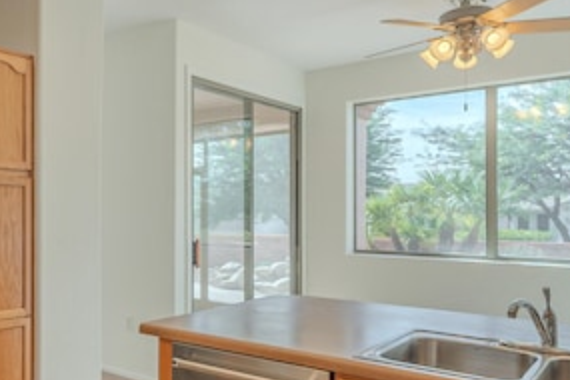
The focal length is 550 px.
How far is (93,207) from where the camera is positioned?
286 centimetres

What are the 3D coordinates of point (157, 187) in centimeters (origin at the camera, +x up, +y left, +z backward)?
(2, 98, -409)

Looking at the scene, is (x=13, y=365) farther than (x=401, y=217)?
No

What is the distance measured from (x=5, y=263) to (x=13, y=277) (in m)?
0.08

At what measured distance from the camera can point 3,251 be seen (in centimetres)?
241

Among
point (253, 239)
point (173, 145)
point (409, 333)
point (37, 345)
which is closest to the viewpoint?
point (409, 333)

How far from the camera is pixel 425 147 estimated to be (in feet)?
17.9

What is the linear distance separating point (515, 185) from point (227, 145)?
235 cm

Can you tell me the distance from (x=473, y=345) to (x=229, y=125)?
319 centimetres

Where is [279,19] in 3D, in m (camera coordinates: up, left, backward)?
(1.27, 0.09, -4.28)

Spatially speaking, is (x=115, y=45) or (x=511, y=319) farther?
(x=115, y=45)

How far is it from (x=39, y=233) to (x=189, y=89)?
1954 millimetres

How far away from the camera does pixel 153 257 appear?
13.4 feet

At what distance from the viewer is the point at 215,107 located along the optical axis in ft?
15.2

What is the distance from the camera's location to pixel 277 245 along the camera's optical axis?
5404mm

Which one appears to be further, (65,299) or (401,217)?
(401,217)

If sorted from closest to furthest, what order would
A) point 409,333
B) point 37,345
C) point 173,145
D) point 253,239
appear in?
point 409,333, point 37,345, point 173,145, point 253,239

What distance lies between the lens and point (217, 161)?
15.1 feet

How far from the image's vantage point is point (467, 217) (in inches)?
207

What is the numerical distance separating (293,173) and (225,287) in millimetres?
1555

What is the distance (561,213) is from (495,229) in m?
0.46

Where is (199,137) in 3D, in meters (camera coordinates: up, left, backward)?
(0.43, 0.72, -4.46)

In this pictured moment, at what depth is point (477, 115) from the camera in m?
5.26
